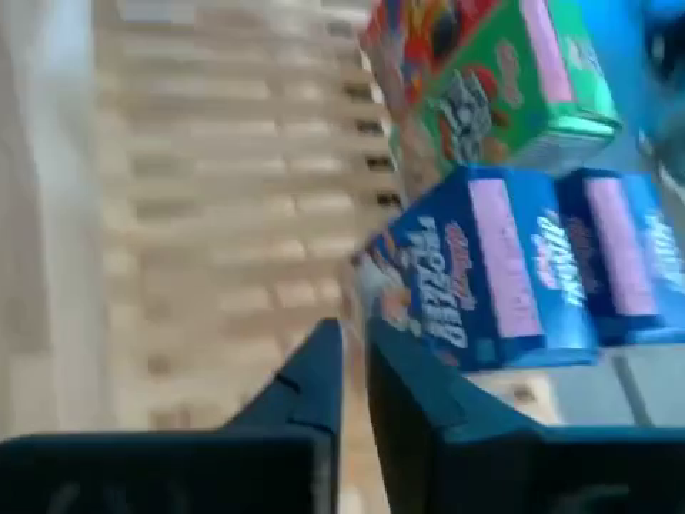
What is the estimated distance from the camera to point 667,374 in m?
1.83

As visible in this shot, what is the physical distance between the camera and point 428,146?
0.877 feet

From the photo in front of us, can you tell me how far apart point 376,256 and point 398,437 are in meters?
0.14

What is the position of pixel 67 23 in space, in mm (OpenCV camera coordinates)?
(-272, -231, 438)

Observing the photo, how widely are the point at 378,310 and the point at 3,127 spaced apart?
1.254 feet

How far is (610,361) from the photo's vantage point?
5.773ft

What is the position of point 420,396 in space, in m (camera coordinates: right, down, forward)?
(0.011, 0.021, 0.069)

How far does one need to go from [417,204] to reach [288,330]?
0.870 feet

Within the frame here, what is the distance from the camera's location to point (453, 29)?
0.832ft

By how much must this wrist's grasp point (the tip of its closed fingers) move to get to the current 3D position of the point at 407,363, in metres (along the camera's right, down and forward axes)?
(0.007, 0.000, -0.029)

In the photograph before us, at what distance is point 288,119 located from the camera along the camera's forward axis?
1.642 ft

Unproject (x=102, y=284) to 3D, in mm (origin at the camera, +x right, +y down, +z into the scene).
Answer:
(-201, 23, 374)

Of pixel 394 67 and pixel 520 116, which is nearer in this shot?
pixel 520 116

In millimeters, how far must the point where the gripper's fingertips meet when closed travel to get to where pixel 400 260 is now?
90

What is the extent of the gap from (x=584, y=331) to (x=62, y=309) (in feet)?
1.20

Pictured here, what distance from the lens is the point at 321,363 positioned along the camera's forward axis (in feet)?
0.26

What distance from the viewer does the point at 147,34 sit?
18.39 inches

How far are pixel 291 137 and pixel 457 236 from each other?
363 mm

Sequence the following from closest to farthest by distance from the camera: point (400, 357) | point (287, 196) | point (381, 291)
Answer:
point (400, 357), point (381, 291), point (287, 196)

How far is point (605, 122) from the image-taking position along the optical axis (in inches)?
8.11

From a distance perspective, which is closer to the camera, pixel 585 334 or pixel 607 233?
pixel 585 334

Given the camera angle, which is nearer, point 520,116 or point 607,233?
point 607,233

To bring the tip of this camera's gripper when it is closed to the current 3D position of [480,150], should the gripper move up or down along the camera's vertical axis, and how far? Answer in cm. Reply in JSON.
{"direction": "up", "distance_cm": 7.0}

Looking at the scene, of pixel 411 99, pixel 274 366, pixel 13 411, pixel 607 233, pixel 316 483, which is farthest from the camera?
pixel 274 366

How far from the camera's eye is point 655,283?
180mm

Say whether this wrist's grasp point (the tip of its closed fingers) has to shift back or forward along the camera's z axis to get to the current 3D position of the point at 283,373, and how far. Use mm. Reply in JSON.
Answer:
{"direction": "back", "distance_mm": 34}

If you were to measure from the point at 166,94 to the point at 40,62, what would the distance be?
0.12 meters
